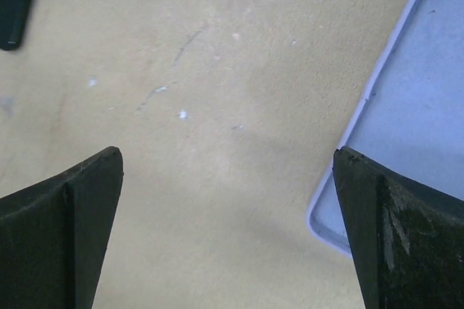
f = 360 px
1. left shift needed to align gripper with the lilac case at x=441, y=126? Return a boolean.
false
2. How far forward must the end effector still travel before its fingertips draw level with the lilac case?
about 2.7 cm
